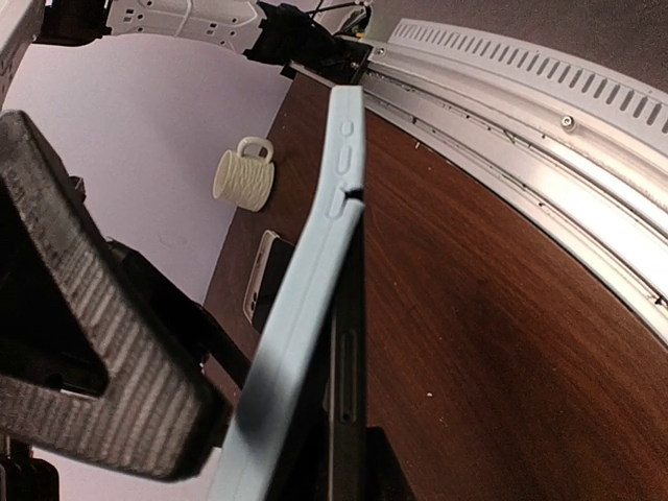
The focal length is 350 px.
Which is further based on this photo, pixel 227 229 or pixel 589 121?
pixel 227 229

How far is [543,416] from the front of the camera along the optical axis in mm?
189

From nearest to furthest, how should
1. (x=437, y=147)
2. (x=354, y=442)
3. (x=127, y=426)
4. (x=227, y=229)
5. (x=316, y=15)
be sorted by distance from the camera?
1. (x=127, y=426)
2. (x=354, y=442)
3. (x=437, y=147)
4. (x=316, y=15)
5. (x=227, y=229)

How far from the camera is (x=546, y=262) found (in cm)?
20.9

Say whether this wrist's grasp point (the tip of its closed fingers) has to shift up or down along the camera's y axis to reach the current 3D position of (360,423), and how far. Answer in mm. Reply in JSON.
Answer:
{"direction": "up", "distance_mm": 20}

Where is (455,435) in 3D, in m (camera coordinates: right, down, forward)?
(0.087, 0.136, 0.241)

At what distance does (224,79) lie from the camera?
0.61 meters

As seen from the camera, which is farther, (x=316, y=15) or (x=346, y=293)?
(x=316, y=15)

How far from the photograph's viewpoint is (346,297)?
0.08 m

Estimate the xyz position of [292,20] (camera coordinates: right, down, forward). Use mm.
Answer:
(-68, -322, 391)

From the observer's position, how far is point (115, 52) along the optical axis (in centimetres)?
48.6

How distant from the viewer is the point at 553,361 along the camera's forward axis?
19.3 cm

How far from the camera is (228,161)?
591 millimetres

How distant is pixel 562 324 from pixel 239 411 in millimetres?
207

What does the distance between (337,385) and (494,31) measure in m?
0.33

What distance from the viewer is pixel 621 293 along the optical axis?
0.536 ft

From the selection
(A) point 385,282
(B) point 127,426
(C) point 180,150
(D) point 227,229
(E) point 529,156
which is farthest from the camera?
(D) point 227,229

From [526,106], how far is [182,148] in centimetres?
66.1

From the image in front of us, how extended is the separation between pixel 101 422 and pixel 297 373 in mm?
37

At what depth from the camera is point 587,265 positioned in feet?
0.61

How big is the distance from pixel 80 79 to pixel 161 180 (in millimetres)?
287

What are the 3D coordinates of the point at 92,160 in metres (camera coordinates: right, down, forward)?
(-0.531, -0.214, 0.593)

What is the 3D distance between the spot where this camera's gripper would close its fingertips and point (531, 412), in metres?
0.17

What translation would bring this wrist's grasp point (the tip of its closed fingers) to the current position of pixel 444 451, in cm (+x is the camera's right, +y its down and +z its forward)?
(7.9, 9.9, 15.2)

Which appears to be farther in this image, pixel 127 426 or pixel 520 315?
pixel 520 315

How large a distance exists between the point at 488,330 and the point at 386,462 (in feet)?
0.63

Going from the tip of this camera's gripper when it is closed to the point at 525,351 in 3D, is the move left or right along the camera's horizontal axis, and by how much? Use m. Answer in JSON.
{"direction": "right", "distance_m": 0.122}
